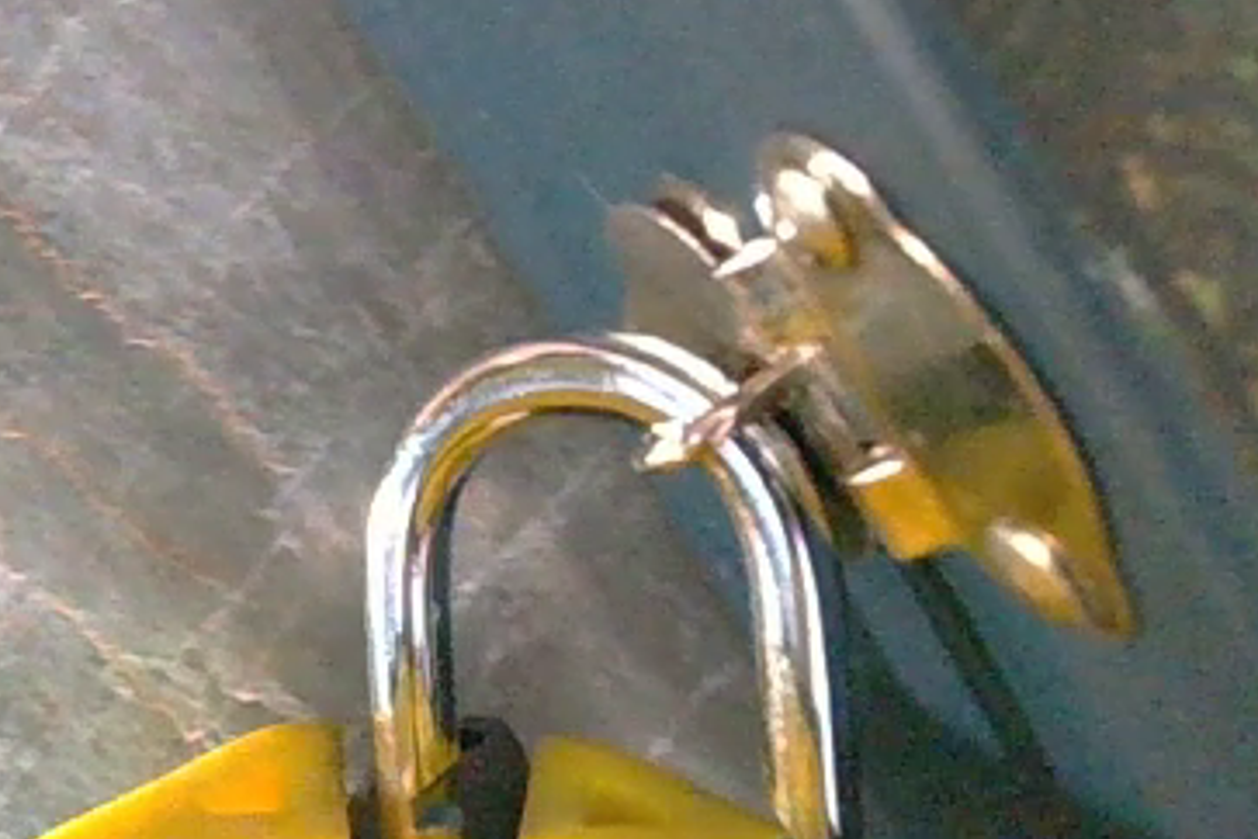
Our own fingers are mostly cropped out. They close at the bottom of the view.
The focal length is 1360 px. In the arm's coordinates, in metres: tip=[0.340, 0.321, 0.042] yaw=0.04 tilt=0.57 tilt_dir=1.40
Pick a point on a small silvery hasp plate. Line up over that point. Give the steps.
Small silvery hasp plate: pixel (913, 390)
Going straight down, the gripper lands at: (435, 751)
Offset right in the picture ≈ 0.013 m
Offset up in the picture ≈ 0.027 m
Picture right, in the arm's axes = (cos(yaw), sin(yaw)) = (cos(0.04), sin(0.04)) = (0.999, 0.040)
Picture up, in the arm's axes = (-sin(yaw), cos(yaw)) = (-0.040, 0.999)
Move = offset right × picture right + offset up × picture up = 0.013 × (0.999, 0.040) + 0.027 × (-0.040, 0.999) = (0.012, 0.027) m
Target = tip + move = (0.340, 0.321) + (0.012, 0.027) = (0.352, 0.348) m
Length of the move = √(0.012² + 0.027²) = 0.030 m
Lined up already (within 0.02 m)? 0.030 ≥ 0.02, so no
